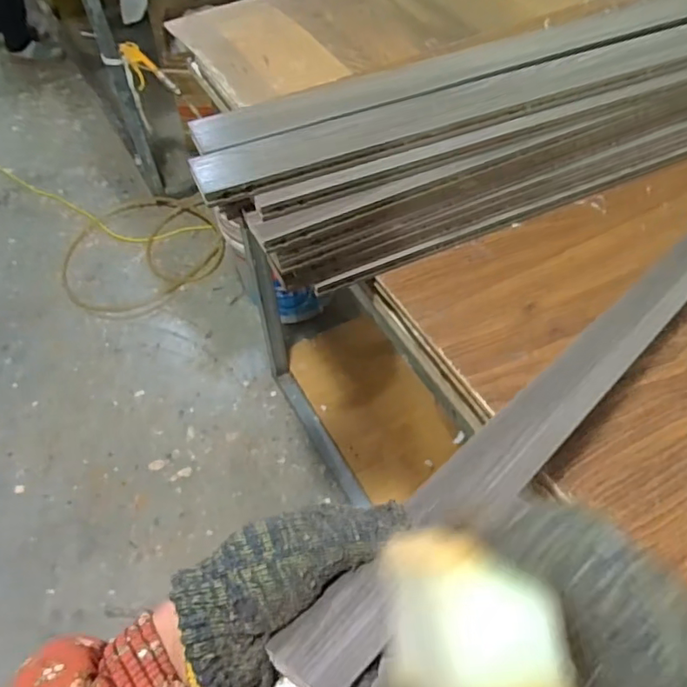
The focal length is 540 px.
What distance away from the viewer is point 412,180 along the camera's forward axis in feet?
1.625

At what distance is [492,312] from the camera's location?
51.9cm

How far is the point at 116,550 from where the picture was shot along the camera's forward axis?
50.55 inches

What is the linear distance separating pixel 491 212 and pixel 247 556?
0.441 meters

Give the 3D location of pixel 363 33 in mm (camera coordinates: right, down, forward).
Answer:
(31, -495, 866)

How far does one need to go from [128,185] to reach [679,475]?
215.1 centimetres

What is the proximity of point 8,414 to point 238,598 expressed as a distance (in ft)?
5.301

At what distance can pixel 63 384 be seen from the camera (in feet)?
5.250

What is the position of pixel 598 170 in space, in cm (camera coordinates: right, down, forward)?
(28.3, -19.2, 60.1)

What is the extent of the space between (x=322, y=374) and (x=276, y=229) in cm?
103.7

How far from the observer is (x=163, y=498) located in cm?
134.1

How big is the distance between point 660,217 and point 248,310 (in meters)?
1.265

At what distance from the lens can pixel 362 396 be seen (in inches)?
55.46

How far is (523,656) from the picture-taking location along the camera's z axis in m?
0.182

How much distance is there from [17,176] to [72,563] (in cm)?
173.1

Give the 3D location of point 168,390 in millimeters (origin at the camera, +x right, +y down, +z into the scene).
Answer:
(-497, 132, 1537)

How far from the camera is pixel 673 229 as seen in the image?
0.579 metres

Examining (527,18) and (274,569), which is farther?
(527,18)

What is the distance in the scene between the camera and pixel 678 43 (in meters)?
0.568

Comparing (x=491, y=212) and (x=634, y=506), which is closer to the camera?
(x=634, y=506)

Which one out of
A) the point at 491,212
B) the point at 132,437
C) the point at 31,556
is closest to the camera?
the point at 491,212

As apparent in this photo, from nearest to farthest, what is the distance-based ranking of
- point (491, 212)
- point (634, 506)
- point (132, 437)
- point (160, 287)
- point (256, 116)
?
point (634, 506) → point (256, 116) → point (491, 212) → point (132, 437) → point (160, 287)
